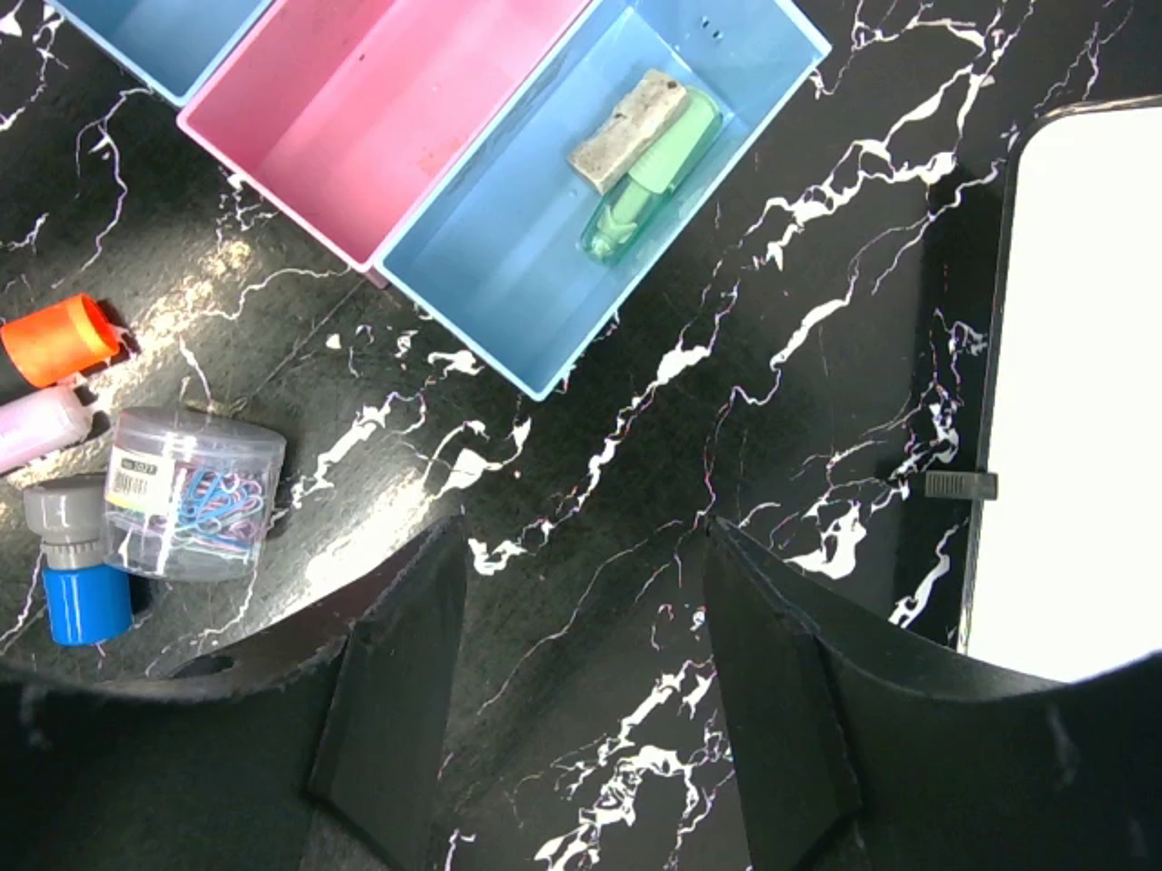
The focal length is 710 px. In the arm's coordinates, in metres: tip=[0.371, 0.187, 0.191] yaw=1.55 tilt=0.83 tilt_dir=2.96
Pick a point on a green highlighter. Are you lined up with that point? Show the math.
Green highlighter: at (667, 162)
Where the gripper would land if it went straight down: (515, 466)
Error right in the picture: about 0.063 m
Error up in the picture: about 0.130 m
Picture right, in the arm's axes = (cos(yaw), sin(yaw)) = (cos(1.55), sin(1.55)) = (0.021, 1.000)
Picture up, in the arm's axes = (-sin(yaw), cos(yaw)) = (-1.000, 0.021)
Move = error right * picture right + error up * picture up = 0.063 * (0.021, 1.000) + 0.130 * (-1.000, 0.021) = (-0.129, 0.066) m
Target = tip + move = (0.371, 0.187) + (-0.129, 0.066) = (0.242, 0.253) m
Length of the move = sqrt((-0.129)^2 + 0.066^2) = 0.145 m
Lined up (within 0.02 m)? 0.145 >= 0.02, so no
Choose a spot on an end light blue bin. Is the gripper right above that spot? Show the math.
End light blue bin: at (491, 258)
Where the gripper would land if it went straight down: (515, 466)
Error right in the picture: about -0.011 m
Error up in the picture: about 0.092 m
Picture right, in the arm's axes = (cos(yaw), sin(yaw)) = (cos(1.55), sin(1.55)) = (0.021, 1.000)
Picture up, in the arm's axes = (-sin(yaw), cos(yaw)) = (-1.000, 0.021)
Move = error right * picture right + error up * picture up = -0.011 * (0.021, 1.000) + 0.092 * (-1.000, 0.021) = (-0.092, -0.009) m
Target = tip + move = (0.371, 0.187) + (-0.092, -0.009) = (0.279, 0.178) m
Length of the move = sqrt((-0.092)^2 + (-0.009)^2) = 0.092 m
Lined up (within 0.02 m)? 0.092 >= 0.02, so no
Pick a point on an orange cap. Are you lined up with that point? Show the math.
Orange cap: at (62, 340)
Where the gripper would land if it went straight down: (515, 466)
Error right in the picture: about -0.178 m
Error up in the picture: about 0.054 m
Picture right, in the arm's axes = (cos(yaw), sin(yaw)) = (cos(1.55), sin(1.55)) = (0.021, 1.000)
Picture up, in the arm's axes = (-sin(yaw), cos(yaw)) = (-1.000, 0.021)
Move = error right * picture right + error up * picture up = -0.178 * (0.021, 1.000) + 0.054 * (-1.000, 0.021) = (-0.058, -0.177) m
Target = tip + move = (0.371, 0.187) + (-0.058, -0.177) = (0.313, 0.010) m
Length of the move = sqrt((-0.058)^2 + (-0.177)^2) = 0.186 m
Lined up (within 0.02 m)? 0.186 >= 0.02, so no
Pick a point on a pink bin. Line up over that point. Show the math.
Pink bin: at (345, 107)
Where the gripper would land if it went straight down: (515, 466)
Error right in the picture: about -0.070 m
Error up in the picture: about 0.152 m
Picture right, in the arm's axes = (cos(yaw), sin(yaw)) = (cos(1.55), sin(1.55)) = (0.021, 1.000)
Picture up, in the arm's axes = (-sin(yaw), cos(yaw)) = (-1.000, 0.021)
Move = error right * picture right + error up * picture up = -0.070 * (0.021, 1.000) + 0.152 * (-1.000, 0.021) = (-0.153, -0.067) m
Target = tip + move = (0.371, 0.187) + (-0.153, -0.067) = (0.218, 0.120) m
Length of the move = sqrt((-0.153)^2 + (-0.067)^2) = 0.167 m
Lined up to begin with (within 0.02 m)? 0.167 >= 0.02, so no
